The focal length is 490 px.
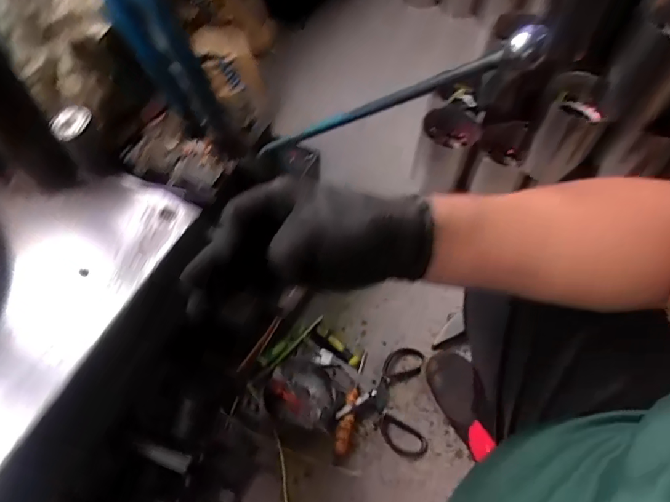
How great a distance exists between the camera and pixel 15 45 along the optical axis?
2.216 feet

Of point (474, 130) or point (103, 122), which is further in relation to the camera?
point (474, 130)

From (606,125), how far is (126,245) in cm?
76.1

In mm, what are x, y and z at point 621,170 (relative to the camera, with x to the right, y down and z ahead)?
(522, -148, 891)

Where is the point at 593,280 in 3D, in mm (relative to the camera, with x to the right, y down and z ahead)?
(205, 23, 388)

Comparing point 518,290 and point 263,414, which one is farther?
point 263,414

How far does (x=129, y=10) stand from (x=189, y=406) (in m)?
0.57

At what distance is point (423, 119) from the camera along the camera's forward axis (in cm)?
104.6

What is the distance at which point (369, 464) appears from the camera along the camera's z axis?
811 millimetres

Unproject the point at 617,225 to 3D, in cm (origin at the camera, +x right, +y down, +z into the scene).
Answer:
(21.9, -2.0, 37.8)

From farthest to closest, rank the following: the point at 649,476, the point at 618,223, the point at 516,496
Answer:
the point at 618,223 → the point at 516,496 → the point at 649,476

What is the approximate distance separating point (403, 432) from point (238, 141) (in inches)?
21.74

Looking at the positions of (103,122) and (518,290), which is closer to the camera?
(518,290)

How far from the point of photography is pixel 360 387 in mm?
866

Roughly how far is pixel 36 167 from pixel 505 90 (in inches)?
32.42

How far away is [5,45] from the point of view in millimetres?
669

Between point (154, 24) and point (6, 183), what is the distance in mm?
241

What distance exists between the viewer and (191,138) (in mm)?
708

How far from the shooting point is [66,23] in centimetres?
68.0

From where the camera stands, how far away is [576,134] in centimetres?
83.4

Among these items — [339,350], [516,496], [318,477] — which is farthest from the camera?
[339,350]

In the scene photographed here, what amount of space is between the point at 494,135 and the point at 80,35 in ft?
2.70

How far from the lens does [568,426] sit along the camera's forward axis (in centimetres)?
37.2
